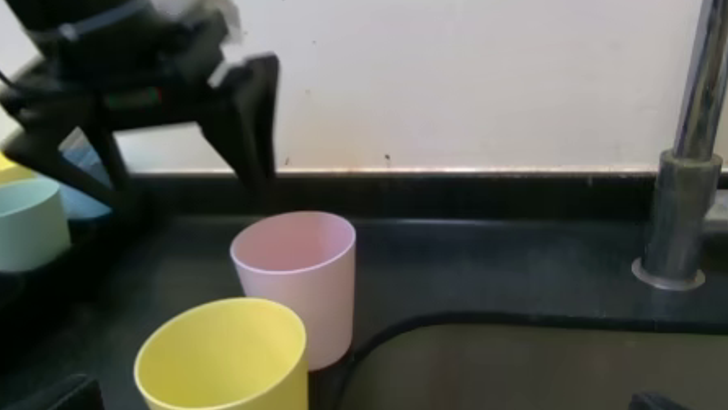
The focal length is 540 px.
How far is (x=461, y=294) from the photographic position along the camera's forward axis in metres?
0.393

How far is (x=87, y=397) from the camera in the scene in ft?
0.290

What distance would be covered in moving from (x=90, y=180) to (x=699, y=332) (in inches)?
15.27

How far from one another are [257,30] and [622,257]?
0.373 meters

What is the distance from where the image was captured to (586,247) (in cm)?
44.0

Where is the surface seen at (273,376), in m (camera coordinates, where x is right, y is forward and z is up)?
(-0.046, 0.270, -0.088)

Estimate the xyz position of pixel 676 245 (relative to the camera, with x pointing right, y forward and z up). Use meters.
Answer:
(0.219, 0.370, -0.029)

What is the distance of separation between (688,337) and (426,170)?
252mm

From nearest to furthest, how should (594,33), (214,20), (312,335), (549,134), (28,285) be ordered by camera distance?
(214,20), (312,335), (28,285), (594,33), (549,134)

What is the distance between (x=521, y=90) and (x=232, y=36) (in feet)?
0.882

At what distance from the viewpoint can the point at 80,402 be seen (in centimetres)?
8.6

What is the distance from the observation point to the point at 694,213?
1.172ft

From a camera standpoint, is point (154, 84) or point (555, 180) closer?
point (154, 84)

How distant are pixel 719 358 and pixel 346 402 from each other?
0.760 ft

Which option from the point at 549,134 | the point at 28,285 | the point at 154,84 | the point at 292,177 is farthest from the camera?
the point at 292,177

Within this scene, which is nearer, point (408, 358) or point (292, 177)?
point (408, 358)

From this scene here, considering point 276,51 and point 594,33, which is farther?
point 276,51

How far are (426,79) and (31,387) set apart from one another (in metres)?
0.385

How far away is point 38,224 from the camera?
16.15 inches

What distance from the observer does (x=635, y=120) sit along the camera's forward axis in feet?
1.522

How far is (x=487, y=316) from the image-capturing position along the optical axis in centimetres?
37.2

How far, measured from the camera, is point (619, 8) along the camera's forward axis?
0.435 metres

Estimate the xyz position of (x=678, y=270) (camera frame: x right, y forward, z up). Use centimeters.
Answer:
(22.4, 37.6, -4.7)
